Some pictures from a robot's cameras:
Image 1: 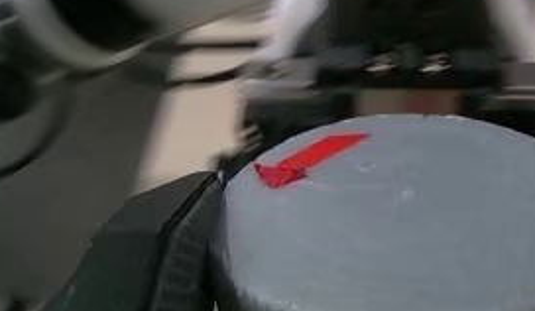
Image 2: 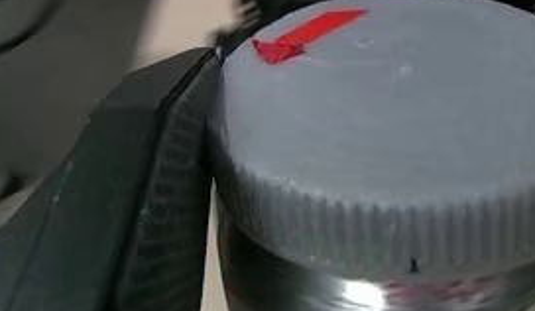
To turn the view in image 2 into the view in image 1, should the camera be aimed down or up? up
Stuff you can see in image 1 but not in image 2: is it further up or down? up
